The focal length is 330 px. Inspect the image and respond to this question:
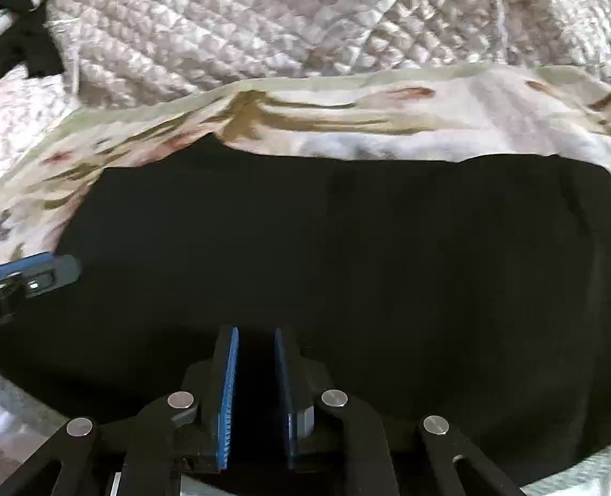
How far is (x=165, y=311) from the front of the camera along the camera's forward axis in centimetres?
14.8

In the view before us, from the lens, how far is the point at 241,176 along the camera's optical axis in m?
0.22

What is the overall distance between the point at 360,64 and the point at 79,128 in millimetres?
488

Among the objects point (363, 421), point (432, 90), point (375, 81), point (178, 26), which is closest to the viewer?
point (363, 421)

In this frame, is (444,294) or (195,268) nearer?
(444,294)

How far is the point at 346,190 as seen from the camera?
7.80 inches

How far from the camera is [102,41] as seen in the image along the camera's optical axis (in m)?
0.44

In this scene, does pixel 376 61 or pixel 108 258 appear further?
pixel 376 61

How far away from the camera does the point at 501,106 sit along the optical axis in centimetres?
28.0

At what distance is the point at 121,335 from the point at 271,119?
274 mm

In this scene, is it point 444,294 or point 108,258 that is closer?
point 444,294

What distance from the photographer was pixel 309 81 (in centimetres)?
41.9

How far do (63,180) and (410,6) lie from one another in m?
0.54

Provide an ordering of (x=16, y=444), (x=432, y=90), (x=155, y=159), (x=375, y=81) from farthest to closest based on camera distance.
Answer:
(x=375, y=81) → (x=432, y=90) → (x=155, y=159) → (x=16, y=444)

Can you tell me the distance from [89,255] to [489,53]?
587mm

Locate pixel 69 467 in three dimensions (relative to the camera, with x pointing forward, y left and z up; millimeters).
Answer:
(43, 46, -46)

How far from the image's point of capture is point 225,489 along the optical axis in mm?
99

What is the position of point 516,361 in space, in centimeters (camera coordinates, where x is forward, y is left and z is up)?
(10.5, -8.5, -4.3)

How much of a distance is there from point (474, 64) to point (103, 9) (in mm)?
636

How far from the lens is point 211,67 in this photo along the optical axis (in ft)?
1.53

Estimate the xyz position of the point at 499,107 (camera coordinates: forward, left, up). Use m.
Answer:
(0.281, -0.209, 0.144)

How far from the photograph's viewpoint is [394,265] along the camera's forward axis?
5.77 inches

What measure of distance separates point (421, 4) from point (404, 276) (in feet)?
1.49
